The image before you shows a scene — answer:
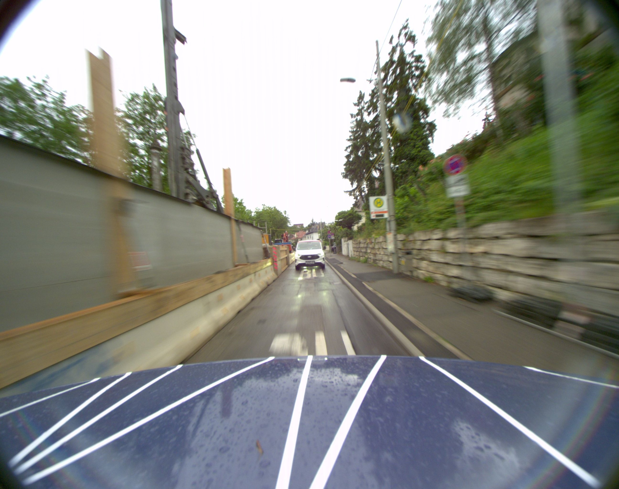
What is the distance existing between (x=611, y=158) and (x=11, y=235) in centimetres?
869

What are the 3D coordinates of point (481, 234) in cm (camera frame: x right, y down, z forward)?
(389, -29, 496)

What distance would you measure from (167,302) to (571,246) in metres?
5.31

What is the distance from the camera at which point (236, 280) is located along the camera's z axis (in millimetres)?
5705

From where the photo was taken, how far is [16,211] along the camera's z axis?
187 cm

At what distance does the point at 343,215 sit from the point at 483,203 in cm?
2110

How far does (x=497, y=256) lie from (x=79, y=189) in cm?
676

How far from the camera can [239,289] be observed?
5.93m

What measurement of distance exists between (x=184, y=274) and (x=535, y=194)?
7300mm

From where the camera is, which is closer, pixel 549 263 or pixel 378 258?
pixel 549 263

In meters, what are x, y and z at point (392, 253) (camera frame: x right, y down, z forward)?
(3.29, 0.26, 8.69)

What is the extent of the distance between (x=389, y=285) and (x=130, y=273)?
269 inches

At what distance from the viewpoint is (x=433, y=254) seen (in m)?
6.50

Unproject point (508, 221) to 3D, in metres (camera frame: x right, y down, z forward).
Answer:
(4.31, -0.56, 4.75)

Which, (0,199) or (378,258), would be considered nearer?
(0,199)

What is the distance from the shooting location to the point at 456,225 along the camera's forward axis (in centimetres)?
608

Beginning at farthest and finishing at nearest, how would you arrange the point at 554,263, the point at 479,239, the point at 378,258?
the point at 378,258 → the point at 479,239 → the point at 554,263

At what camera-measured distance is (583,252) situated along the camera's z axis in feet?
9.89

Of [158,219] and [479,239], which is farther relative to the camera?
[479,239]

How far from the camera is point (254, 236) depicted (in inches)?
371

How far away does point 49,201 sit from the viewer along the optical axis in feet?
6.94

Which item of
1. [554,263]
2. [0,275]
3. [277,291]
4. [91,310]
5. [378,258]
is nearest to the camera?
[0,275]

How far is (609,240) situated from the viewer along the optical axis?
275 centimetres
